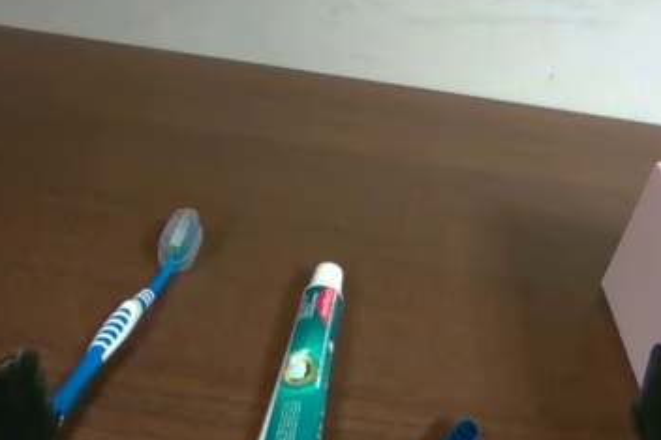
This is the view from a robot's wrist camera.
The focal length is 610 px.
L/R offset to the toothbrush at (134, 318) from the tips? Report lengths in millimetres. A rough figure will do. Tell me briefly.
Approximately 108mm left.
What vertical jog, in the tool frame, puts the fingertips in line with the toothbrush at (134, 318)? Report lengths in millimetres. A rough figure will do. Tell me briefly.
Move 130mm down.
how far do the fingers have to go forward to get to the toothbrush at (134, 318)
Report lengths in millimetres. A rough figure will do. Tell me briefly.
About 168mm, forward only.
